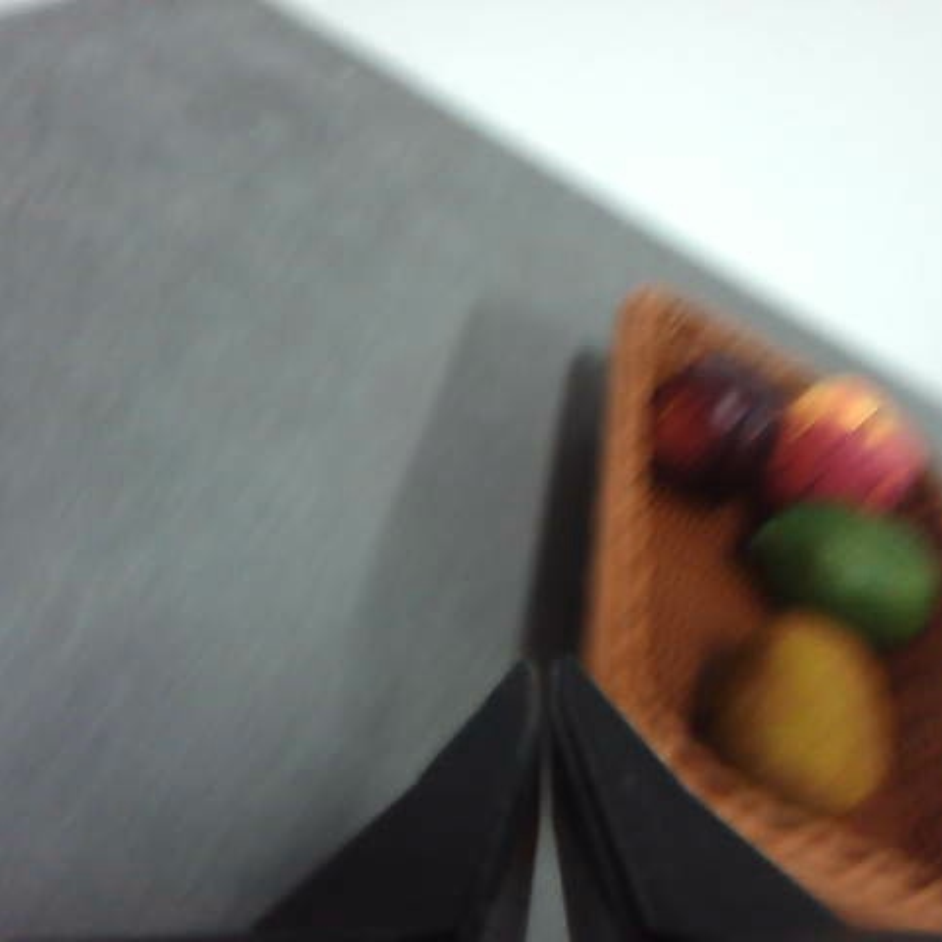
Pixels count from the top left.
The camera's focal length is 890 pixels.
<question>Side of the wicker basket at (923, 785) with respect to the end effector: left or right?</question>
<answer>Right</answer>
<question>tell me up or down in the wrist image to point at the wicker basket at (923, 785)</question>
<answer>Down</answer>
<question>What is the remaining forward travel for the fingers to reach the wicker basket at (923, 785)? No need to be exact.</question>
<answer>17 cm</answer>
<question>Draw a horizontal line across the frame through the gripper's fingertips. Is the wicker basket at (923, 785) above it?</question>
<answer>No</answer>
